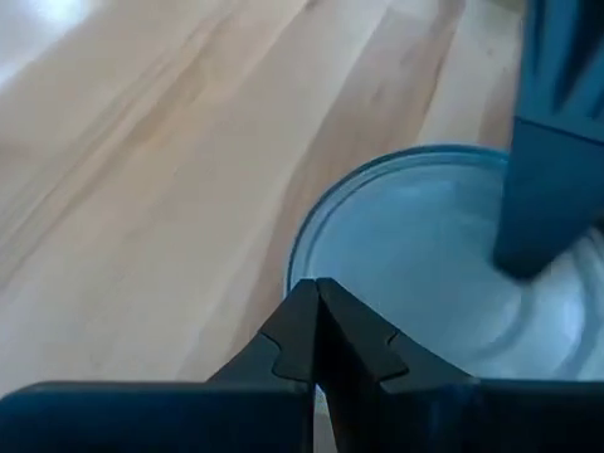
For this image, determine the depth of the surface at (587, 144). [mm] 94
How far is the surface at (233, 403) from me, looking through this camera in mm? 34
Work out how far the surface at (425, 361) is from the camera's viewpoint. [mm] 64
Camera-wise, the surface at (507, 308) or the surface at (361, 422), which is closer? surface at (361, 422)
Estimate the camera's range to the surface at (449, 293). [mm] 119
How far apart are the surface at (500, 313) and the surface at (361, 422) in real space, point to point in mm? 70
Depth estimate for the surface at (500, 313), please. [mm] 119
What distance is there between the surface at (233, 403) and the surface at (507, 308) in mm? 107
